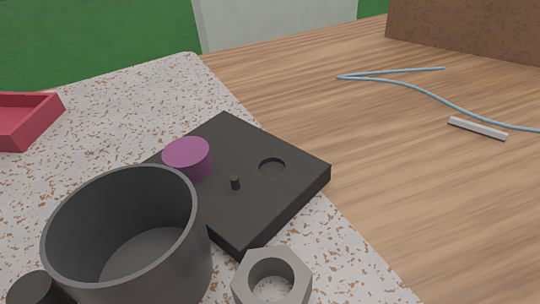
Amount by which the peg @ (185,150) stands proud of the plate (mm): 17
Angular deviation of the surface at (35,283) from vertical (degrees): 90
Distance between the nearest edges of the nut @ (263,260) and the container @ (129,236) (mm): 17
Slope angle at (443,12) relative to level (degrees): 90
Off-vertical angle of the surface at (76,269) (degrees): 2
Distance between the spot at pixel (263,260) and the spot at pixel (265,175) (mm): 73
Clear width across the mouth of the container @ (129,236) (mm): 71
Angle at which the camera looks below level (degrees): 42
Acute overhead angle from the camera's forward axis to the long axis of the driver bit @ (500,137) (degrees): 48
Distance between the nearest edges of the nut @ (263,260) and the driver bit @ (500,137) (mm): 190
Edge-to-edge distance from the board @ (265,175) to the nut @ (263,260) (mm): 4
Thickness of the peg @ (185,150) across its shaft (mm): 34
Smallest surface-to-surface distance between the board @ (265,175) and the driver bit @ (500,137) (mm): 123
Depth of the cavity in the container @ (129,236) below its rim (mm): 55
